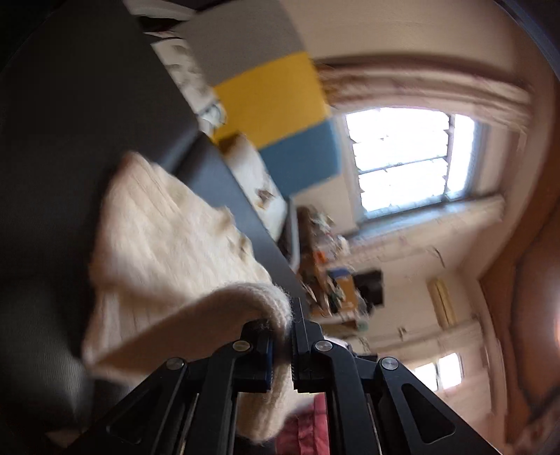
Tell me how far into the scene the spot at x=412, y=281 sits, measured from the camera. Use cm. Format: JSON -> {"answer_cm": 261.3}
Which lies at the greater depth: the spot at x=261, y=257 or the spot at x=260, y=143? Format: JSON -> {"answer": "spot at x=260, y=143"}
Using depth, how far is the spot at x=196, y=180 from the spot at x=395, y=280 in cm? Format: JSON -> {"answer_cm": 277.9}
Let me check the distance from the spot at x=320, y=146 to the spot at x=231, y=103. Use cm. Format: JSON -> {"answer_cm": 49.6}
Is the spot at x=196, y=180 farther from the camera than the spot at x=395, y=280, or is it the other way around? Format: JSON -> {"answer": "spot at x=395, y=280"}
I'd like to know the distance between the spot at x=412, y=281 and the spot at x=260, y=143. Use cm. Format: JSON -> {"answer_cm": 278.4}
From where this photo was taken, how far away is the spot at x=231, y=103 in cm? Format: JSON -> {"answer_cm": 75.9}
